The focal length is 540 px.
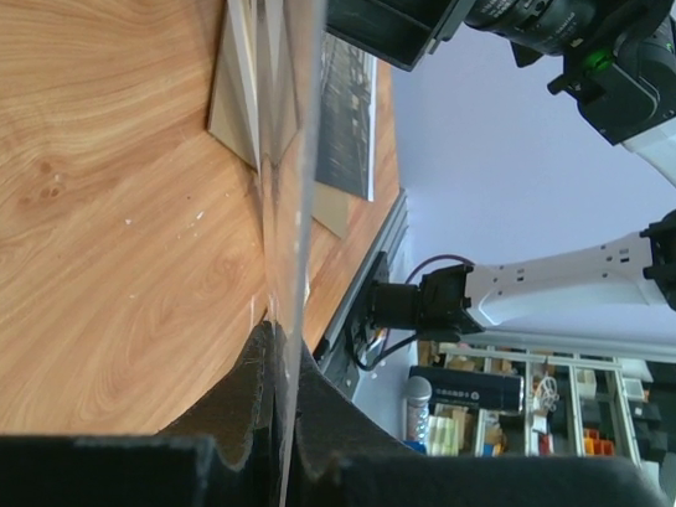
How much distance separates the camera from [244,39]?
37.4cm

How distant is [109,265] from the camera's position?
26.1 cm

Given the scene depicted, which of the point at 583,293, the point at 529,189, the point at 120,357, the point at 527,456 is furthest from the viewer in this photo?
the point at 529,189

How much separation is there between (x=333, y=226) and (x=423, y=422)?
1.941ft

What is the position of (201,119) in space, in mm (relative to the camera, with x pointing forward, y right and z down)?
(338, -88, -85)

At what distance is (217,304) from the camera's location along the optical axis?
365 mm

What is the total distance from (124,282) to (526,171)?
0.791 meters

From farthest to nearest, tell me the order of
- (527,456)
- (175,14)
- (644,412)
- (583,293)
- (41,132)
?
1. (644,412)
2. (583,293)
3. (175,14)
4. (41,132)
5. (527,456)

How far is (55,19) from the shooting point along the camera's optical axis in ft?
0.735

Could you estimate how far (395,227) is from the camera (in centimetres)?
90.8

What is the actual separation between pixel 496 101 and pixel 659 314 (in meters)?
0.451

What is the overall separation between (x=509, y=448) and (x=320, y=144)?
14.892 feet

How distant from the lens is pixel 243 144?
1.259 ft

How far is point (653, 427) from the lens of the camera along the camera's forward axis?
475.9cm

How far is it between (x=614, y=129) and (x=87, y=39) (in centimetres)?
34.3

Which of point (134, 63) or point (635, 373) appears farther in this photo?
point (635, 373)

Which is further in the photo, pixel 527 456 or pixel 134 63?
pixel 134 63

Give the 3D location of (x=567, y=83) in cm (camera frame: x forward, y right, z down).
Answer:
(37.9, 15.2, -11.3)

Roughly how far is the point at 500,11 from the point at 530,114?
59.6cm

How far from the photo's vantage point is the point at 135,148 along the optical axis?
10.92 inches

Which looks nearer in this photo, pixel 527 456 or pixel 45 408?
pixel 527 456

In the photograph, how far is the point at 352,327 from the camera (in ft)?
2.158

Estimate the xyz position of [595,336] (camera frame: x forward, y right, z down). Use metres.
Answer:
(0.995, 0.453, 0.148)
